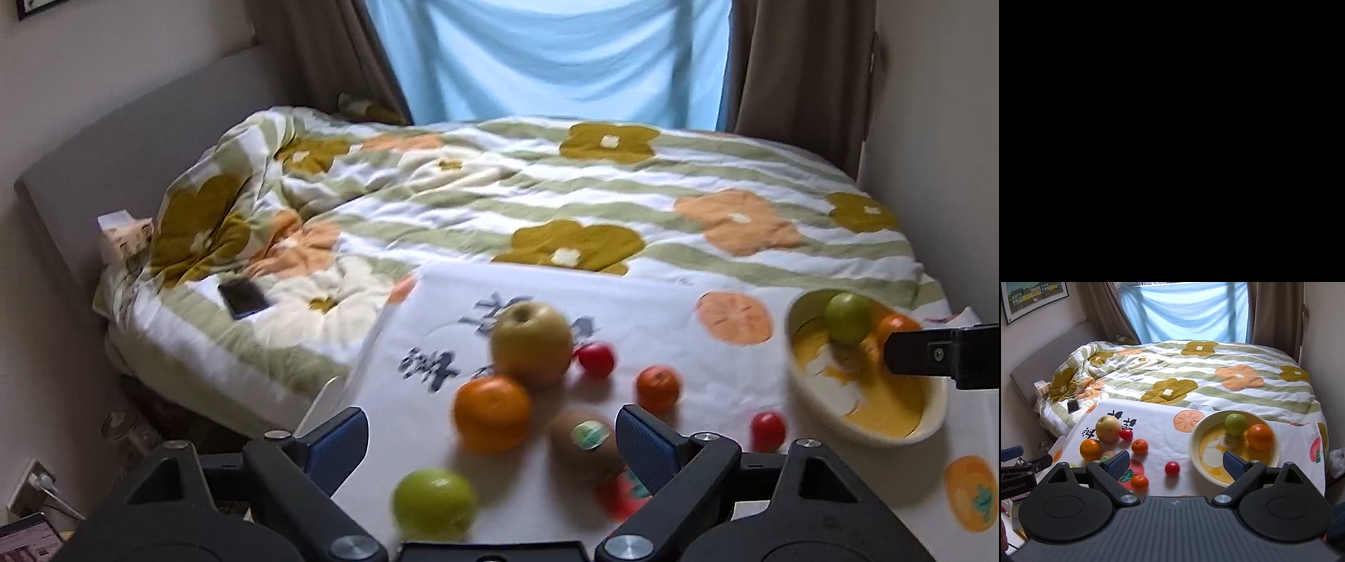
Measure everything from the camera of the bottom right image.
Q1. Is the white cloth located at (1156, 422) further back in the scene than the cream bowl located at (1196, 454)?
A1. yes

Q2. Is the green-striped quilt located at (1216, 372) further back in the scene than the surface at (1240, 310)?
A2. no

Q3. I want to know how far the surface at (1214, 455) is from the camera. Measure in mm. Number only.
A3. 334

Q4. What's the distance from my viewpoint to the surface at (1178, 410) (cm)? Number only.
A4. 46.1

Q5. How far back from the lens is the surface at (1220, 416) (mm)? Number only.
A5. 385

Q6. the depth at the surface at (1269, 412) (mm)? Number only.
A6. 620

